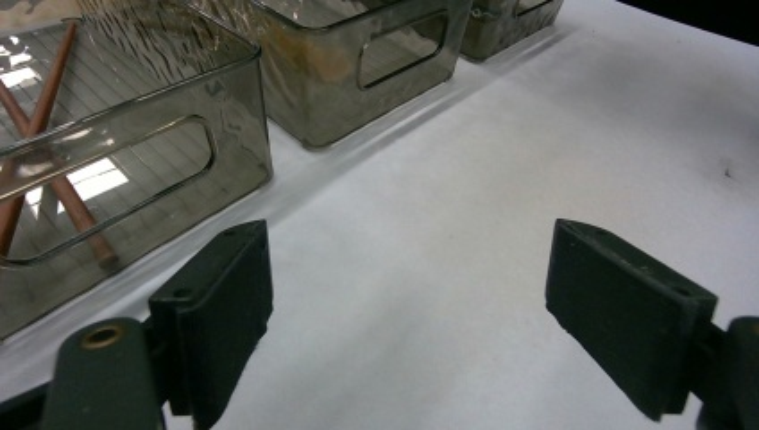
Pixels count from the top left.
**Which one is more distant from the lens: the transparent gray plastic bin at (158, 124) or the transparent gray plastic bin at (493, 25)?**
For the transparent gray plastic bin at (158, 124) versus the transparent gray plastic bin at (493, 25), the deeper object is the transparent gray plastic bin at (493, 25).

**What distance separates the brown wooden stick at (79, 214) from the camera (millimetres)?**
From where the picture was taken, the brown wooden stick at (79, 214) is about 182 mm away.

